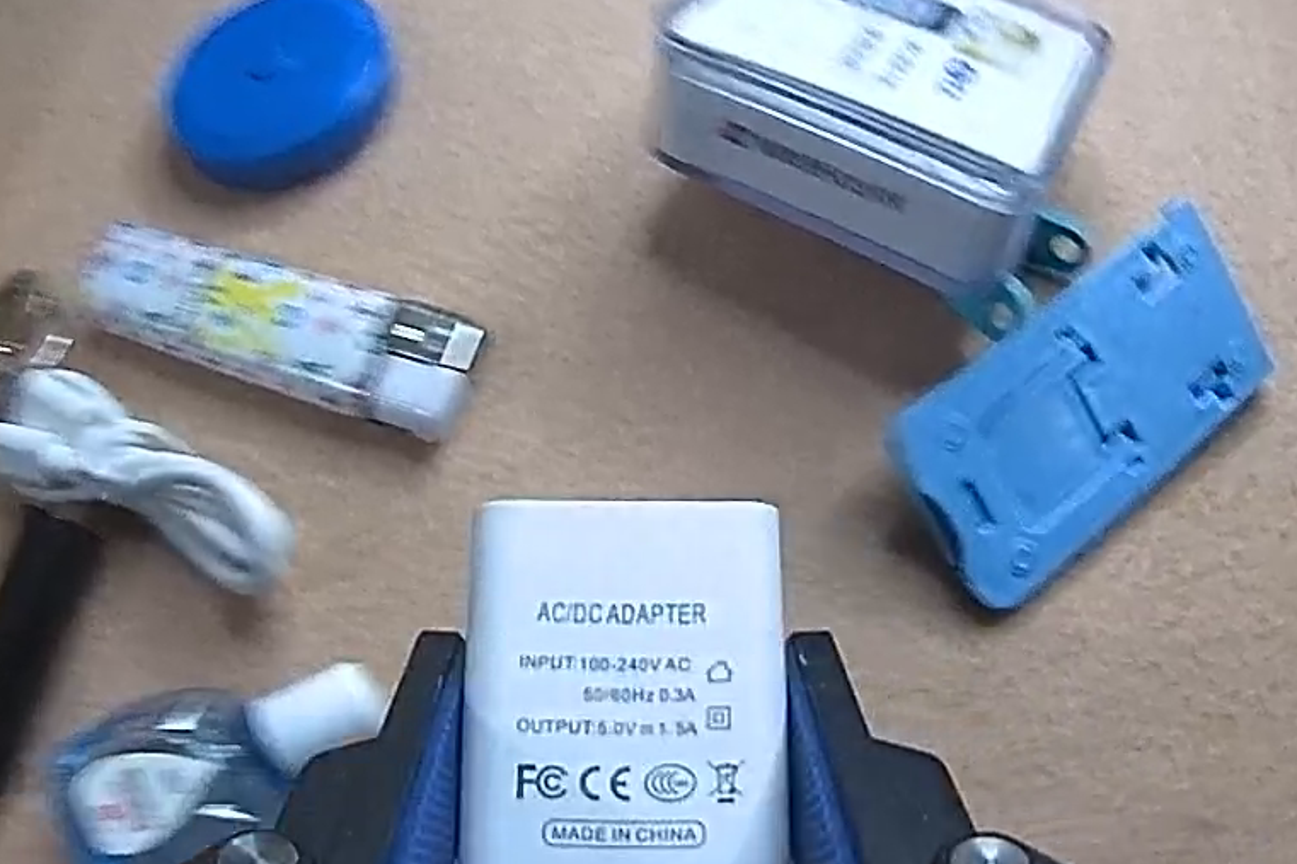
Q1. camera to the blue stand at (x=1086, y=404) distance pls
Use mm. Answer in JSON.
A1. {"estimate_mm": 162}

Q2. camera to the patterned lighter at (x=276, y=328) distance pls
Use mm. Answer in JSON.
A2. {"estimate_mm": 179}

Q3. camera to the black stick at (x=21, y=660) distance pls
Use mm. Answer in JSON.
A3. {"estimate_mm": 153}

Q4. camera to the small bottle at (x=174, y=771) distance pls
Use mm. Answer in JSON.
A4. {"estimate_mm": 140}

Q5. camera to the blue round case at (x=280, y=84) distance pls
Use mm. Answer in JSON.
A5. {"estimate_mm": 201}

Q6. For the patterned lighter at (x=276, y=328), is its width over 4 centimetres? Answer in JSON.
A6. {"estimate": false}

